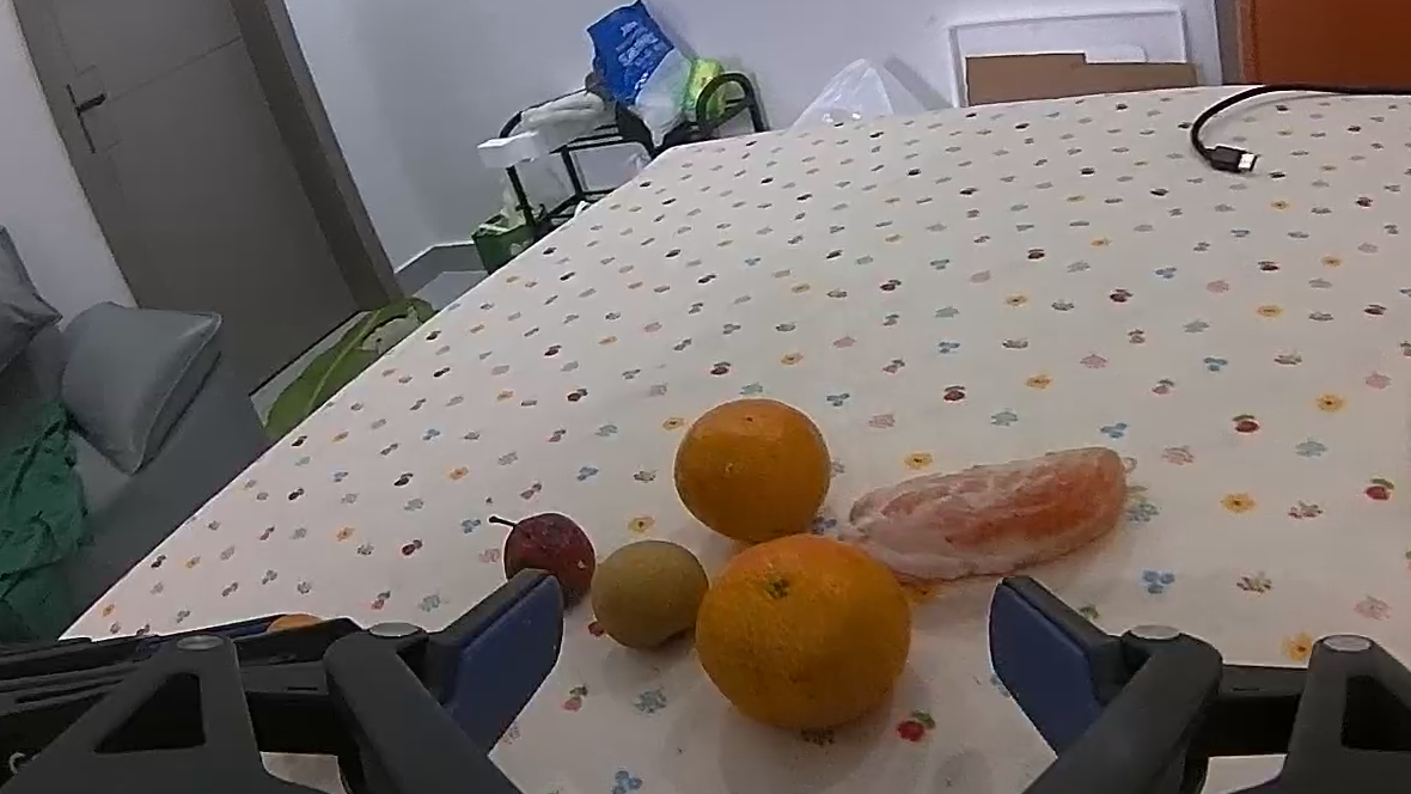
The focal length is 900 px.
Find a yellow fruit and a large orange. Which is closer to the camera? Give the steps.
Yellow fruit: pixel (651, 588), depth ≈ 20.3 cm
Large orange: pixel (804, 631), depth ≈ 16.5 cm
Depths: 16.5 < 20.3
Answer: large orange
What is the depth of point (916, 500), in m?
0.20
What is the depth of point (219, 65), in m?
2.20
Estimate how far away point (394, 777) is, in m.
0.06
